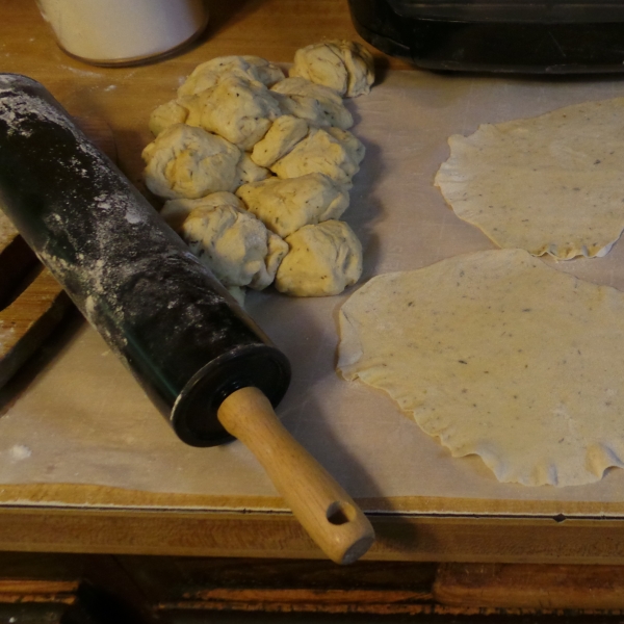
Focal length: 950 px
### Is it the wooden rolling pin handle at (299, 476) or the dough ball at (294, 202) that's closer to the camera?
Weighing the wooden rolling pin handle at (299, 476) against the dough ball at (294, 202) for camera distance, the nearer is the wooden rolling pin handle.

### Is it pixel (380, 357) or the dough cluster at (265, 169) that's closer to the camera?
Weighing pixel (380, 357) against the dough cluster at (265, 169) for camera distance, the nearer is pixel (380, 357).

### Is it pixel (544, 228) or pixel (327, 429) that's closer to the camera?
Weighing pixel (544, 228) against pixel (327, 429) for camera distance, the nearer is pixel (327, 429).

